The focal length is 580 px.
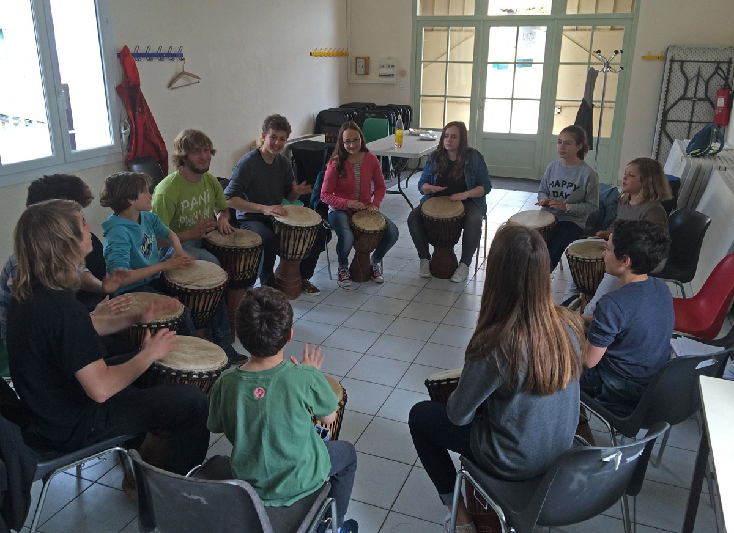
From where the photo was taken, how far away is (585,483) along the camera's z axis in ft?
4.79

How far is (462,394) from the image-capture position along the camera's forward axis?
5.24ft

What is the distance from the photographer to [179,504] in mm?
1377

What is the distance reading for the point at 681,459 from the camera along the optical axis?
7.70 ft

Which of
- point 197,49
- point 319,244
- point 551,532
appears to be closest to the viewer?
point 551,532

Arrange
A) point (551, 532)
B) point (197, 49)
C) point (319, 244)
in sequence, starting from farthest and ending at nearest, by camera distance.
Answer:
point (197, 49), point (319, 244), point (551, 532)

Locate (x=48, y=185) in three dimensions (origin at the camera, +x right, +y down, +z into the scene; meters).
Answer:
(-1.32, -0.34, 2.40)

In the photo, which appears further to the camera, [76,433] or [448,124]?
[448,124]

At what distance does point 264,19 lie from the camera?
6000 millimetres

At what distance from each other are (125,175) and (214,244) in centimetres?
76

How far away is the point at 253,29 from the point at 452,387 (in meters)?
4.96

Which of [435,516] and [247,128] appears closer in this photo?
[435,516]

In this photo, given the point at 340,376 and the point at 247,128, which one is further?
the point at 247,128

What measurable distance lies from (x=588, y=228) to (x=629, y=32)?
400 cm

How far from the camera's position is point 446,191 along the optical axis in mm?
4301

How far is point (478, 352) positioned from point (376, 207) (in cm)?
268

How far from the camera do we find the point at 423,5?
25.3 ft

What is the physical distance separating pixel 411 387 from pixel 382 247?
155 centimetres

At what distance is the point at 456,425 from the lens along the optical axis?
179 cm

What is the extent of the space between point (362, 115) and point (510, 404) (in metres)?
6.19

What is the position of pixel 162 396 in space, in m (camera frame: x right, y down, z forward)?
(-0.67, 0.42, 1.89)

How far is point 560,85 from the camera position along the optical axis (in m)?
7.31

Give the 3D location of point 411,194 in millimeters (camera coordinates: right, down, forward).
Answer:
(526, -859, 6887)
